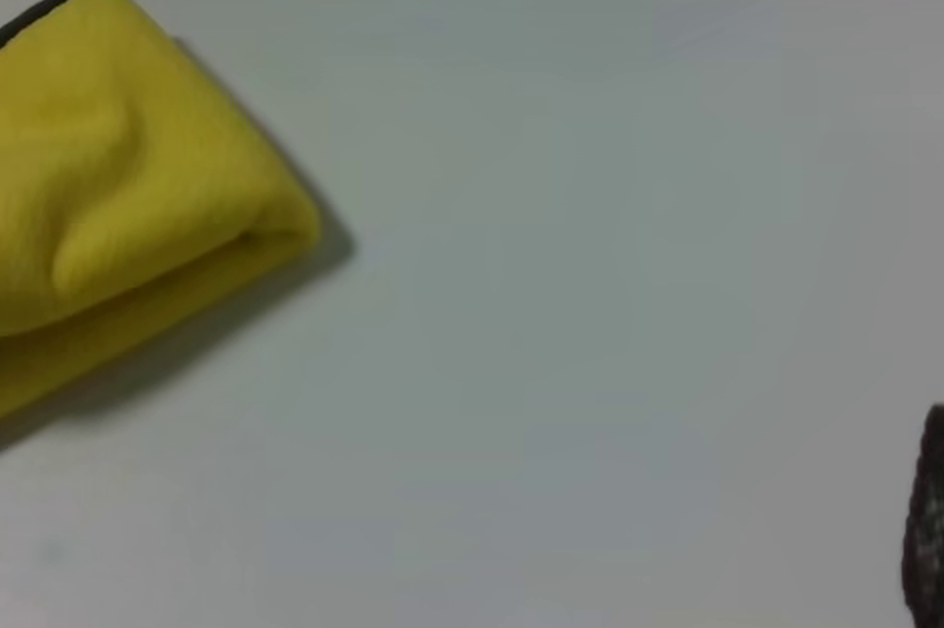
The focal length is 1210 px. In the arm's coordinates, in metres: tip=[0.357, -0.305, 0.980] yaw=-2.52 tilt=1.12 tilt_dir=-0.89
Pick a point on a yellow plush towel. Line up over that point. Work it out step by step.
Yellow plush towel: pixel (81, 220)
Where the gripper would land: below the picture
Error right in the picture ≈ -0.128 m
Error up in the picture ≈ 0.206 m
Picture right, in the arm's axes = (cos(yaw), sin(yaw)) = (cos(-2.52), sin(-2.52)) = (-0.813, -0.582)
Picture up, in the arm's axes = (-sin(yaw), cos(yaw)) = (0.582, -0.813)
Move = error right × picture right + error up × picture up = -0.128 × (-0.813, -0.582) + 0.206 × (0.582, -0.813) = (0.224, -0.093) m
Target = tip + move = (0.357, -0.305) + (0.224, -0.093) = (0.581, -0.398) m
Distance to move = √(0.224² + (-0.093)²) = 0.243 m
Already lined up (within 0.02 m)? 0.243 ≥ 0.02, so no
